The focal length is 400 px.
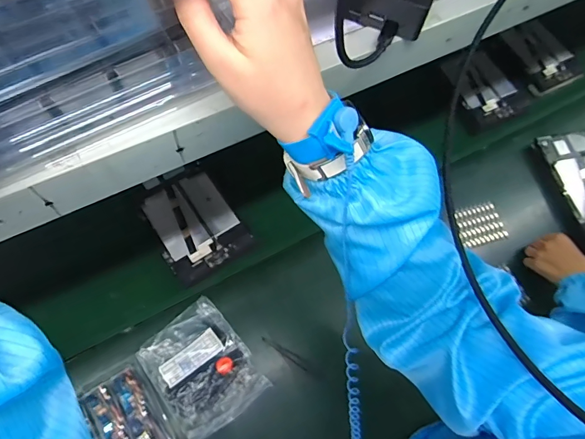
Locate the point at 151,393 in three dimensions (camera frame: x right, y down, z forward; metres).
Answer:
(-0.217, 0.267, 0.616)

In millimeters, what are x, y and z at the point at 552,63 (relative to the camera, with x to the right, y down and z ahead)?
(586, -351, 904)

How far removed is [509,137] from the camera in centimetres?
82.8

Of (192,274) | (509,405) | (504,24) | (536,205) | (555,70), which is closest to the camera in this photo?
(509,405)

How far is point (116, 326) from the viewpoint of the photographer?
2.227 feet

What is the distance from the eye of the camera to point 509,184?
2.626 ft

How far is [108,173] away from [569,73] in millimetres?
1015

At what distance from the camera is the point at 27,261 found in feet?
2.10

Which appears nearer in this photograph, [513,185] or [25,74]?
[25,74]

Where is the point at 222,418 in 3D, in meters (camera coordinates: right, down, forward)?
(-0.106, 0.299, 0.602)

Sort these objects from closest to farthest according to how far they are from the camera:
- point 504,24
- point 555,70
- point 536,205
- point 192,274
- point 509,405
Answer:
point 509,405
point 504,24
point 192,274
point 536,205
point 555,70

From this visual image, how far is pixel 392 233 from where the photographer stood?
0.931ft

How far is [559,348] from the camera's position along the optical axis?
24.9cm

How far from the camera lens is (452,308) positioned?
0.31 m

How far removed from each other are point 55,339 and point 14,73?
0.54 meters

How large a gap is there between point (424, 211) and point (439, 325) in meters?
0.10

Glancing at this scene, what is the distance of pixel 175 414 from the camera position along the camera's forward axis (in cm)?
60.9

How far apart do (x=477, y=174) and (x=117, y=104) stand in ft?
2.42

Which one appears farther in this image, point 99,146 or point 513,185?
point 513,185

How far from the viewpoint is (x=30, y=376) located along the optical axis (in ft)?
0.62

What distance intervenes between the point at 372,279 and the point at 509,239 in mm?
570

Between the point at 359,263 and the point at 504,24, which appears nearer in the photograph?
the point at 359,263

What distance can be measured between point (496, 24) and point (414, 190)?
0.24 m
